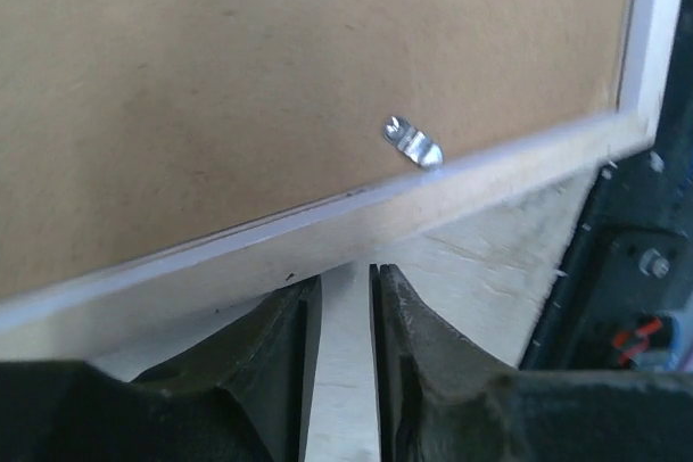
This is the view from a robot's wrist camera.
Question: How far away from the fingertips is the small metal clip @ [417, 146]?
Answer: 4.9 cm

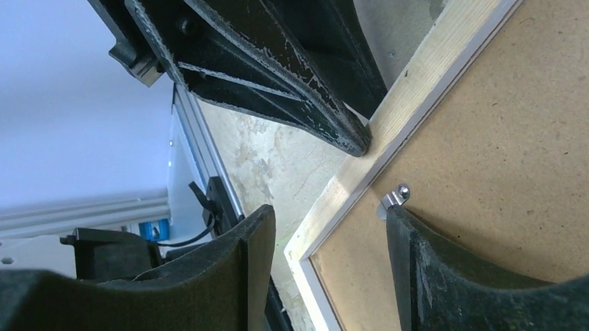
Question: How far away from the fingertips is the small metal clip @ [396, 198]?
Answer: 2.9 cm

